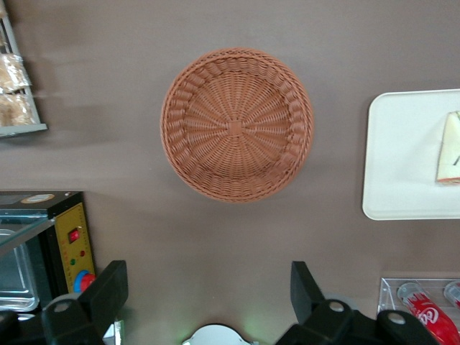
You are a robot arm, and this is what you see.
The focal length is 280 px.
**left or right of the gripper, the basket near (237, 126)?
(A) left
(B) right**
B

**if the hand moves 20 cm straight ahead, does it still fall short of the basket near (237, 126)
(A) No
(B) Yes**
B

